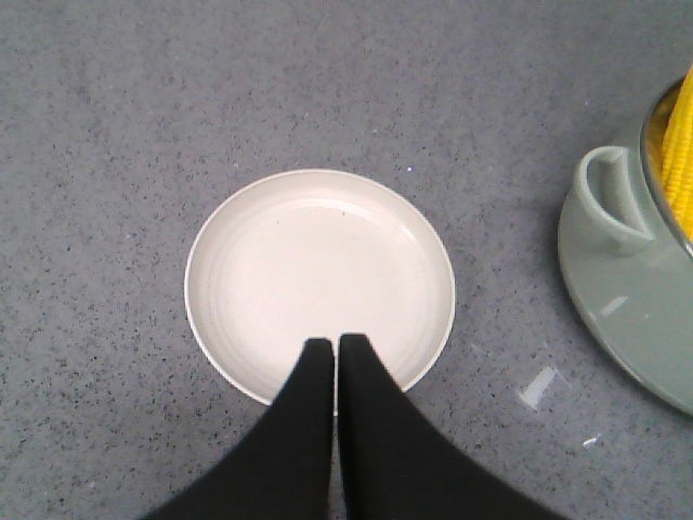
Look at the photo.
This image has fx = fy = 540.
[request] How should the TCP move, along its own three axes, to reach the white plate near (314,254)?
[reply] Left by 1.0cm / down by 9.5cm / forward by 28.4cm.
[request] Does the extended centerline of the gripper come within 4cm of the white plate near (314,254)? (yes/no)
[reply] No.
